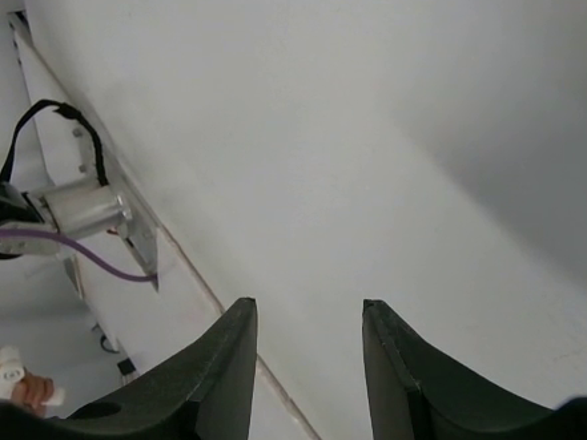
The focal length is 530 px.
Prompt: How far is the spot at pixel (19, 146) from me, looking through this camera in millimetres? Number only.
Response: 906

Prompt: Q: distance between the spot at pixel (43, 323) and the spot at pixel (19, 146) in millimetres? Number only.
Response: 506

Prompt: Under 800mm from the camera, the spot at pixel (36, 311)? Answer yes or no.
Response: no

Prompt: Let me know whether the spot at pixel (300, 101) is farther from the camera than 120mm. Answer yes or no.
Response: yes

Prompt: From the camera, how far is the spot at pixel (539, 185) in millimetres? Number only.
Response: 186

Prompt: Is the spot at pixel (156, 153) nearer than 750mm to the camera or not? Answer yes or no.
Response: yes

